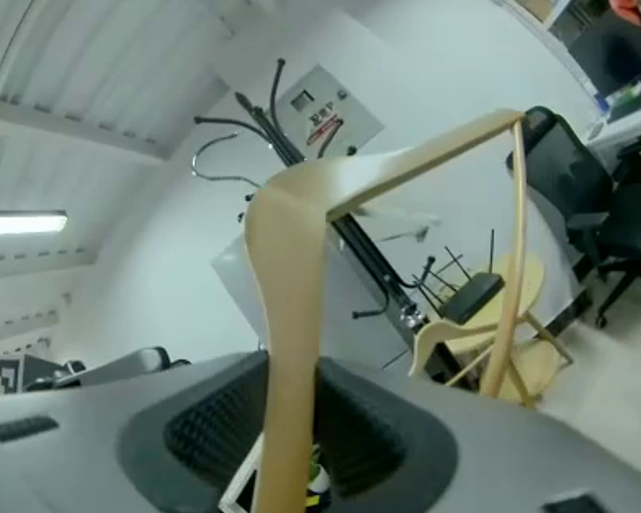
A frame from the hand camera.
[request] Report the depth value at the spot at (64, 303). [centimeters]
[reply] 259.6
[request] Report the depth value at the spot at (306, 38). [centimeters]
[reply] 124.7
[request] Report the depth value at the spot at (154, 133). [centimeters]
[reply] 170.7
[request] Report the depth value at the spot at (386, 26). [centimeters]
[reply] 126.2
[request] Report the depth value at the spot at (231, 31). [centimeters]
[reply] 131.7
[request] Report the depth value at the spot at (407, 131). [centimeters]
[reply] 122.2
